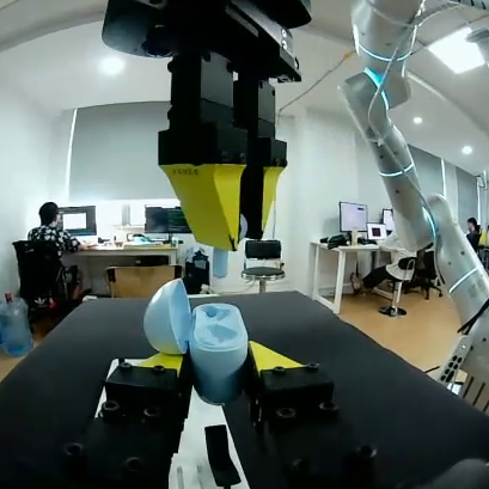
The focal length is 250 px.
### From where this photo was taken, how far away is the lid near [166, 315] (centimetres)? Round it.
I'd estimate 10 centimetres.

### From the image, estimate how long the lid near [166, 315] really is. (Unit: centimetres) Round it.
Roughly 3 centimetres at its longest.

